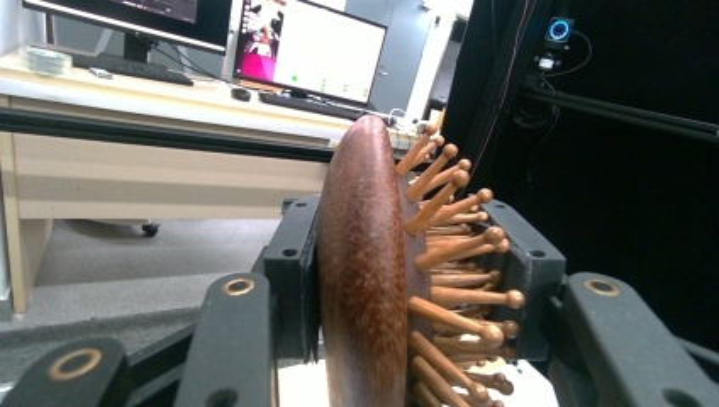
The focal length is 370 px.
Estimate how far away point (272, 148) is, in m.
0.973
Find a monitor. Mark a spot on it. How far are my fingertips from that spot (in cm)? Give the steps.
Where the fingertips would meet: pixel (391, 227), depth ≈ 11.4 cm
Monitor: pixel (307, 46), depth ≈ 152.7 cm
Forward = object depth − fingertip depth = 152.7 − 11.4 = 141.3 cm
Right of the fingertips ≈ -22.8 cm
Down from the fingertips ≈ -66.1 cm
Distance = √(forward² + right² + down²) = √(141.3² + (-22.8)² + (-66.1)²) = 157.7 cm
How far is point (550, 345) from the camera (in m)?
0.079
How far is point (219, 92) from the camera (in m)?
1.329
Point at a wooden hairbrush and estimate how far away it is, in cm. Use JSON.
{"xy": [385, 302], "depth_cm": 6.9}
